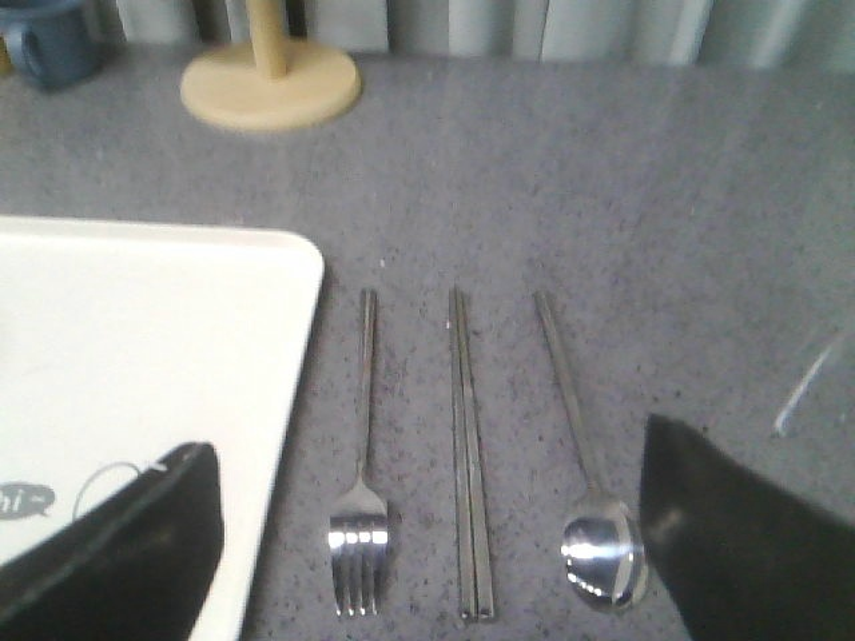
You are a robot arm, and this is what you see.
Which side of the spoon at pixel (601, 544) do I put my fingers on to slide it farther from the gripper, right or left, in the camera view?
left
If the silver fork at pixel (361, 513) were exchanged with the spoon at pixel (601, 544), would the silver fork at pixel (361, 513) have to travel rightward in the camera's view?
yes
